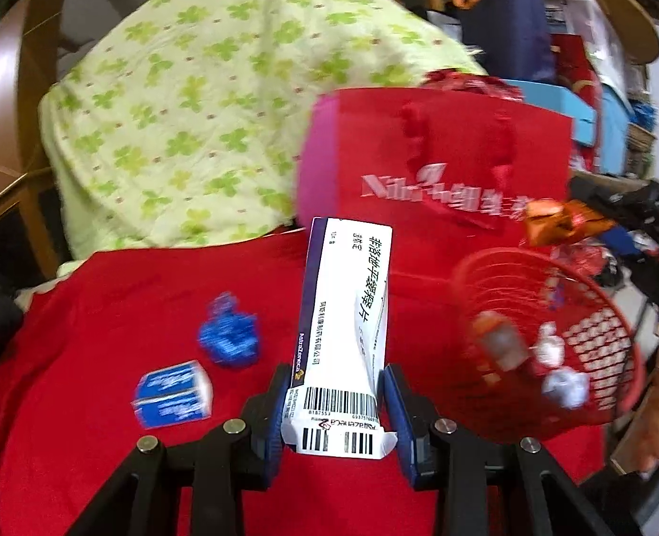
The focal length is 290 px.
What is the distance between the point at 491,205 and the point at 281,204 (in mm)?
696

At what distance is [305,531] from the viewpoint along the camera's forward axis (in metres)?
0.173

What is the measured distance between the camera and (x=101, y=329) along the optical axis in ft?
1.534

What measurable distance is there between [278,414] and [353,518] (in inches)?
7.78

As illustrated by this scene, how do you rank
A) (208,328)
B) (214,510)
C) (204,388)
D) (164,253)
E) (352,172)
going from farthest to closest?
(164,253), (352,172), (208,328), (204,388), (214,510)

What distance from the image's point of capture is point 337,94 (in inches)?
15.01

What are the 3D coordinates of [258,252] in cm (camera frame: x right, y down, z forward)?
(-17.2, -3.9, 69.6)

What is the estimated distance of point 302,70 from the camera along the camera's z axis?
677mm

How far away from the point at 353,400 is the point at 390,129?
37.3cm

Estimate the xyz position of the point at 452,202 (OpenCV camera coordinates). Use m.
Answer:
(0.172, -0.096, 0.379)

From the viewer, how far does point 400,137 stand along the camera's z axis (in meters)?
0.369

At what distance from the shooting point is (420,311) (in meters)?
0.440

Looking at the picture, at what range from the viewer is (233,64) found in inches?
31.61

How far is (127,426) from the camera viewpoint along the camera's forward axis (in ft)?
0.891

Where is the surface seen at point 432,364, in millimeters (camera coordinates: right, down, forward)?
(132, 121, 341)

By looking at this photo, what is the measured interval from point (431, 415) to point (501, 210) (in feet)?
1.201

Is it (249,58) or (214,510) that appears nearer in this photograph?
(214,510)

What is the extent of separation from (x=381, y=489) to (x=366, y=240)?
0.737 ft

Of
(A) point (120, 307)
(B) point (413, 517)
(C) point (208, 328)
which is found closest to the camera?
(B) point (413, 517)

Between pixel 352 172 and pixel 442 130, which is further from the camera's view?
pixel 352 172

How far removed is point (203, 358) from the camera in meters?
0.382

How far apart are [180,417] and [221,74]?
1.027 m

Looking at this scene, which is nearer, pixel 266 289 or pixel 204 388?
pixel 204 388
